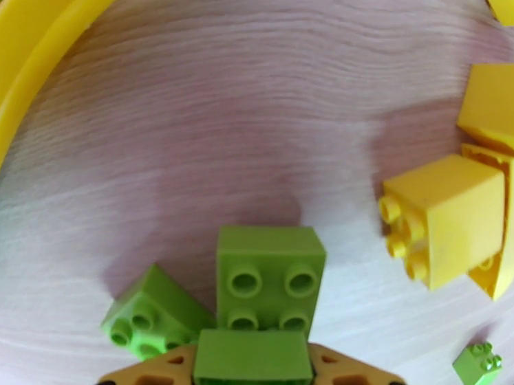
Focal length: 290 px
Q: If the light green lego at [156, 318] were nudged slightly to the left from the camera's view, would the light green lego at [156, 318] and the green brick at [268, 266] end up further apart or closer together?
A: Further apart
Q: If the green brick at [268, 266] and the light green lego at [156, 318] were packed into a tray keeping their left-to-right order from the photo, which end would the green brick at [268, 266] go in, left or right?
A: Right
